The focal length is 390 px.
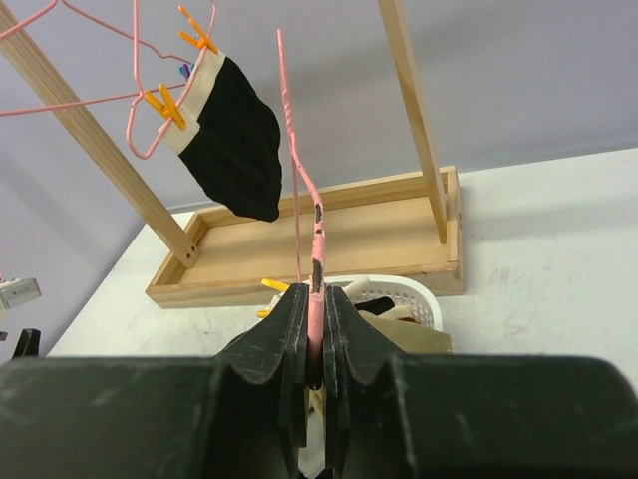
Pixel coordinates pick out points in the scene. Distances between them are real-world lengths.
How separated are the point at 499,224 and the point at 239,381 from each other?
0.638 metres

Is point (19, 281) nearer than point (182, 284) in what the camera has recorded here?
Yes

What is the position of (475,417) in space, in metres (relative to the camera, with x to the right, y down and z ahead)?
(0.012, 0.014, 0.030)

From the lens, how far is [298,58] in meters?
0.700

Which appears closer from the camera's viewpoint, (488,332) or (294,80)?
(488,332)

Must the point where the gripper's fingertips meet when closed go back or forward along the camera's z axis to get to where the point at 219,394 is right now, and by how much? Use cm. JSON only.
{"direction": "back", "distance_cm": 11.1}

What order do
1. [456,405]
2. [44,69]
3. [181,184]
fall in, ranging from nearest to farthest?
1. [456,405]
2. [44,69]
3. [181,184]

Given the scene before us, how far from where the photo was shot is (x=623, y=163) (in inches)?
23.64

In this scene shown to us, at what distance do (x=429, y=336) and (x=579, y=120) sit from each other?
56.8 cm

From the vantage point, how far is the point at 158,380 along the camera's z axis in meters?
0.032

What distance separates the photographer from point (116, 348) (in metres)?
0.740

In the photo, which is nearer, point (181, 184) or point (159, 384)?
point (159, 384)

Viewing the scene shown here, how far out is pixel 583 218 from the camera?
55.7 cm

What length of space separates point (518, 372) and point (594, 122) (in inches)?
31.09

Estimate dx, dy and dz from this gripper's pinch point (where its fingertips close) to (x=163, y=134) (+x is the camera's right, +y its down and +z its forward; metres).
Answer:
(-0.173, -0.138, 0.299)

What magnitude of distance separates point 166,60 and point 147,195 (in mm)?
272

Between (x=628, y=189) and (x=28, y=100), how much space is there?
1132 millimetres

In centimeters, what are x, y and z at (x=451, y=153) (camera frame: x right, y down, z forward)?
(26.0, -16.5, 76.1)

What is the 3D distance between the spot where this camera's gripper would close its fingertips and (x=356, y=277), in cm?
37.8

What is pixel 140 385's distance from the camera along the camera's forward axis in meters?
0.032

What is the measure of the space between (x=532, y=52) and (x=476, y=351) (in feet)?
1.524

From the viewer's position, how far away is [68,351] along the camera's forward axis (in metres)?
0.790

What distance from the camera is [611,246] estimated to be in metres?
0.509

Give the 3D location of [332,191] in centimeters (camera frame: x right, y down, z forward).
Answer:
(3.0, -9.1, 75.8)

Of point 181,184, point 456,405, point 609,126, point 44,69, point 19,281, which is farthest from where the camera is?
point 181,184

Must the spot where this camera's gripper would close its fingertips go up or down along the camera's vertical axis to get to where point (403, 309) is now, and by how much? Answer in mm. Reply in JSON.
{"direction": "down", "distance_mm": 71}

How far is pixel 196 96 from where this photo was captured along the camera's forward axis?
560 millimetres
